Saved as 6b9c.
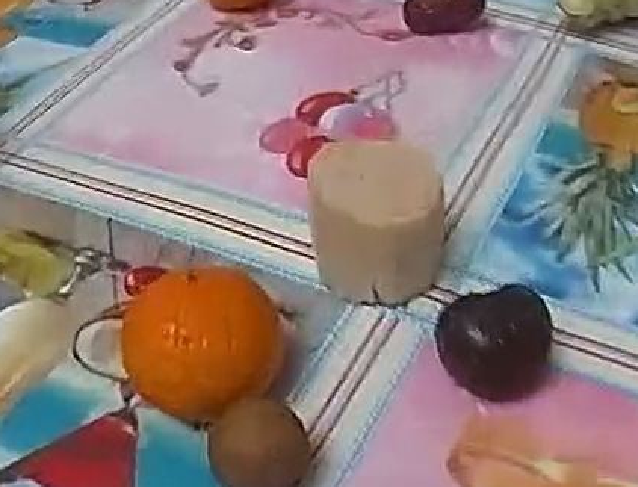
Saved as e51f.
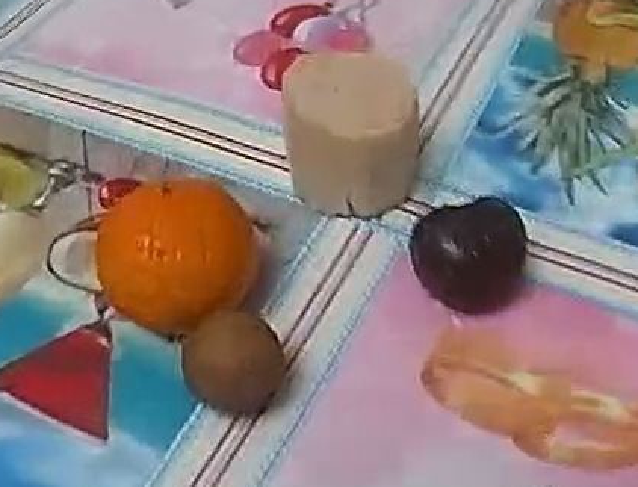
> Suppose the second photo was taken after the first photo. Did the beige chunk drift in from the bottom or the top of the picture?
the bottom
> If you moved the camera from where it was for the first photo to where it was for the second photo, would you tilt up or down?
down
